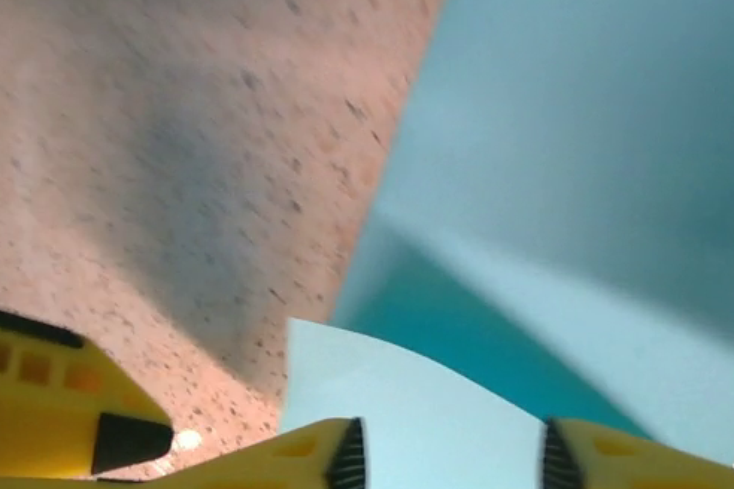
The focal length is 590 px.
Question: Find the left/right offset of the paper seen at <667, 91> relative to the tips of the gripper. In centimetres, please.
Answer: right 4.0 cm

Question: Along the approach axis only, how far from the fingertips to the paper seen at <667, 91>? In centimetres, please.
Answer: 4.1 cm

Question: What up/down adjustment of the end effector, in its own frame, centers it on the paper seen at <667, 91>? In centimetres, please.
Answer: up 4.7 cm

